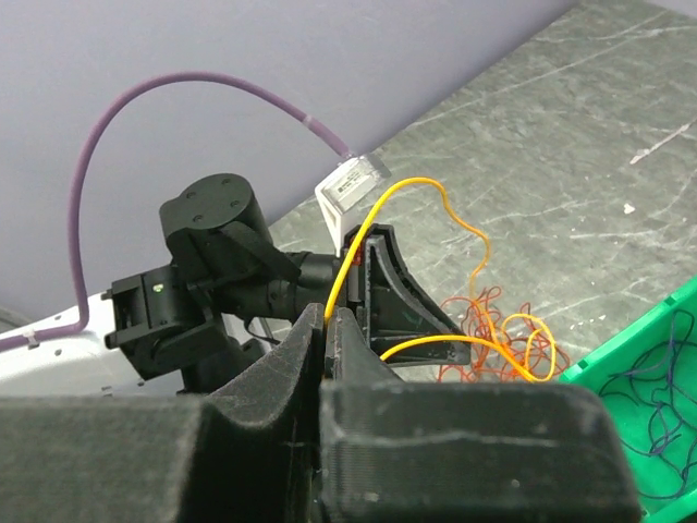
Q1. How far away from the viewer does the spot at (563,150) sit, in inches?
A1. Maybe 23.5 inches.

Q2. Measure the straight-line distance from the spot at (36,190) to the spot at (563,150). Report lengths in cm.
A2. Best guess: 65.4 centimeters.

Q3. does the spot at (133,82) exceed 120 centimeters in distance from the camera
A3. No

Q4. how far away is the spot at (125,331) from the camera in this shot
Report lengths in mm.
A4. Estimated at 347 millimeters.

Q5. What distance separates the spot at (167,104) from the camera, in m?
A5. The spot at (167,104) sits about 0.573 meters away.

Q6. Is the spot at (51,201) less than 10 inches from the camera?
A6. No

